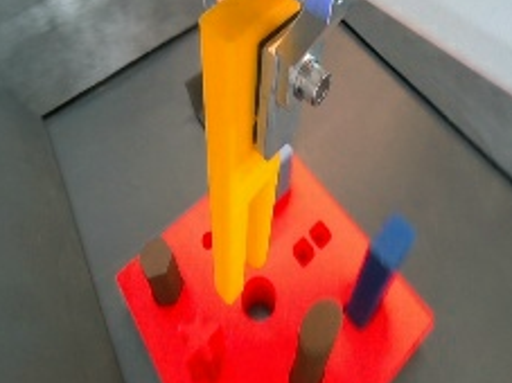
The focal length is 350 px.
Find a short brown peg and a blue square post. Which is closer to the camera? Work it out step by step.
Short brown peg: pixel (159, 269), depth ≈ 32.2 cm
Blue square post: pixel (380, 269), depth ≈ 26.3 cm
Depths: 26.3 < 32.2
Closer to the camera: blue square post
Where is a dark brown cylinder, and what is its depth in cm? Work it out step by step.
Position in the image: (314, 348)
Opposite edges: (299, 342), (329, 353)
Span in the image = √((329 - 299)² + (353 - 342)²) = 32 px
Real span ≈ 2.1 cm
Distance from the camera = focal length × real span / span in the image = 350 × 2.1 / 32 = 23.0 cm
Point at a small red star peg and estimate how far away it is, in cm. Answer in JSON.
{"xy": [204, 357], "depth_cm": 28.8}
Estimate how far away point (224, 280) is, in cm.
20.4
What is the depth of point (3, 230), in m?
0.385
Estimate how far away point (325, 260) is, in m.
0.367
